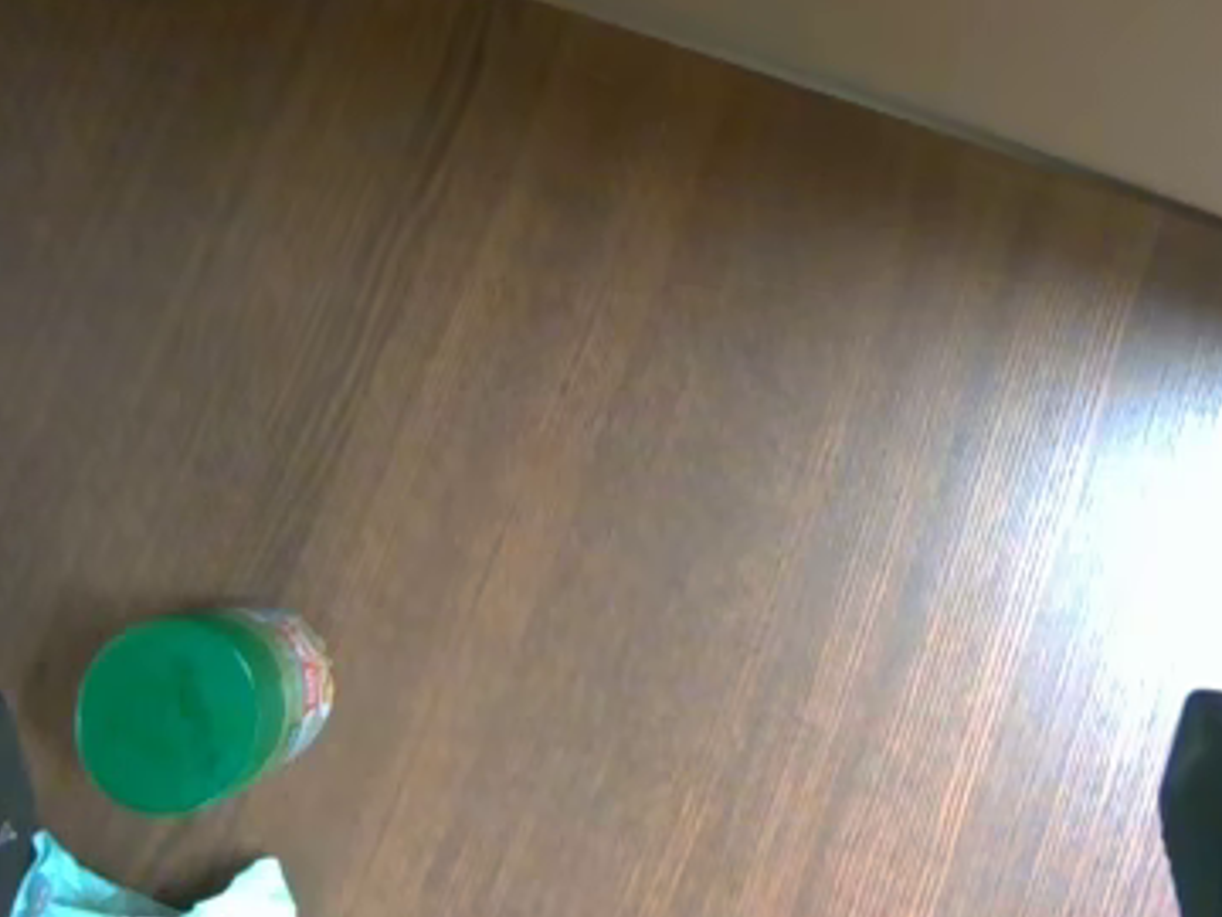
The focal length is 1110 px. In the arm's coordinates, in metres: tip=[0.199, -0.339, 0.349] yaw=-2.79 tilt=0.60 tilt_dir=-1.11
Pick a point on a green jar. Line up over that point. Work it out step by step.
Green jar: pixel (212, 684)
Where the gripper would land: (673, 584)
Offset right in the image ≈ -0.154 m
Offset up in the image ≈ -0.032 m
Image right, in the arm's axes = (cos(yaw), sin(yaw)) = (cos(-2.79), sin(-2.79)) = (-0.939, -0.344)
Image up, in the arm's axes = (-sin(yaw), cos(yaw)) = (0.344, -0.939)
Move = offset right × image right + offset up × image up = -0.154 × (-0.939, -0.344) + (-0.032) × (0.344, -0.939) = (0.134, 0.083) m
Target = tip + move = (0.199, -0.339) + (0.134, 0.083) = (0.333, -0.256) m
Distance to move = √(0.134² + 0.083²) = 0.158 m
Lined up before moving (within 0.02 m)? 0.158 ≥ 0.02, so no
